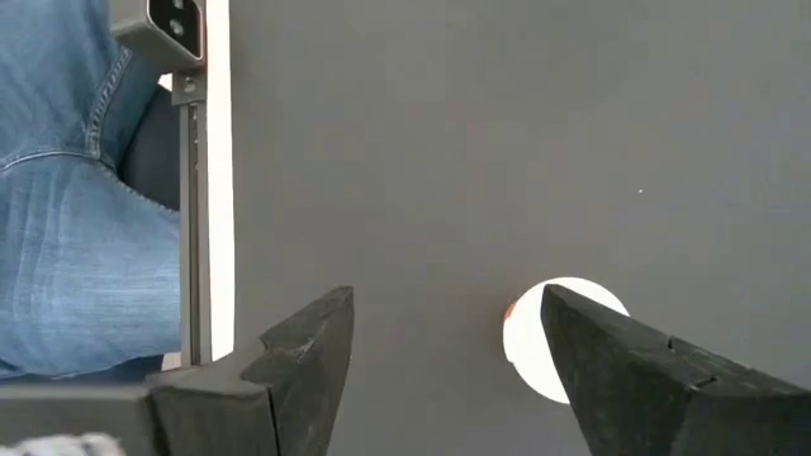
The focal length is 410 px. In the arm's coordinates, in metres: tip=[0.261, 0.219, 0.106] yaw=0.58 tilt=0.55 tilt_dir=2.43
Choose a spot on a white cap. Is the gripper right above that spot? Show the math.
White cap: pixel (527, 352)
Spot straight below the gripper: (463, 299)
Error right in the picture ~ 0.025 m
Error up in the picture ~ -0.020 m
Picture right, in the arm's axes = (cos(yaw), sin(yaw)) = (cos(0.58), sin(0.58)) = (0.836, 0.548)
Picture up, in the arm's axes = (-sin(yaw), cos(yaw)) = (-0.548, 0.836)
Move = error right * picture right + error up * picture up = 0.025 * (0.836, 0.548) + (-0.020) * (-0.548, 0.836) = (0.032, -0.003) m
Goal = tip + move = (0.261, 0.219) + (0.032, -0.003) = (0.293, 0.216) m
Length of the move = sqrt(0.032**2 + (-0.003)**2) = 0.032 m
Lined up (within 0.02 m)? 0.032 >= 0.02, so no
